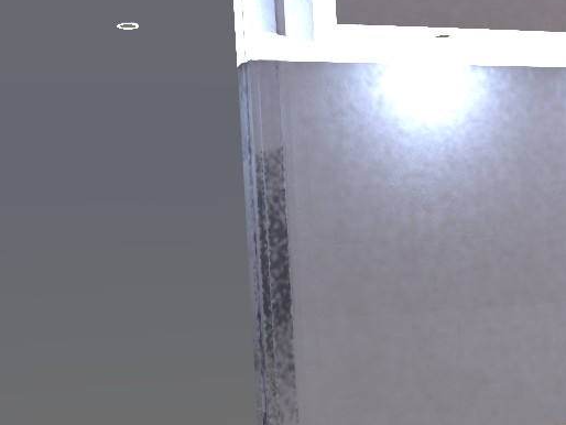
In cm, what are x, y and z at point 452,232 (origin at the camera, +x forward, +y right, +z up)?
(326, 57, -7)

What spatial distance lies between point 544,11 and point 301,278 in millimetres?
1176

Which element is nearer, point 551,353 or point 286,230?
point 286,230

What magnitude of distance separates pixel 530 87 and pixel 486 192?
41cm

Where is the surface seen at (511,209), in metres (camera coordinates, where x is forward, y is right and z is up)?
(3.33, 0.79, 0.01)

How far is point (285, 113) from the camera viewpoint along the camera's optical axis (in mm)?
3142

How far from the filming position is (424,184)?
3249mm

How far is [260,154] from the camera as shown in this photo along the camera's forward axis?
3.10m

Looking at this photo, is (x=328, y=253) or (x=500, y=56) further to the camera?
(x=500, y=56)

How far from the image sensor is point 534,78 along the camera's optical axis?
3389mm

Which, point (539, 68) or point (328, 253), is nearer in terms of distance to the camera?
point (328, 253)

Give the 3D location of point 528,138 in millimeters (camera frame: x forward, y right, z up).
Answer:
(3364, 854, 260)

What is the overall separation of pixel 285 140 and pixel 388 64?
44 cm

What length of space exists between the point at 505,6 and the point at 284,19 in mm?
711

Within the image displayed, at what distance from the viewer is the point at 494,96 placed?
3.34 meters

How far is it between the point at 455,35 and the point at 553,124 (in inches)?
20.5

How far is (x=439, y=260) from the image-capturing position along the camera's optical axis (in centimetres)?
324

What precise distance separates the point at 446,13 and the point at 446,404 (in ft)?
4.18

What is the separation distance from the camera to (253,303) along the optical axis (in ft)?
10.3

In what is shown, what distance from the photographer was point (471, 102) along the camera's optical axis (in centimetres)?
332

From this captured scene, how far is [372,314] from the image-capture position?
316 cm
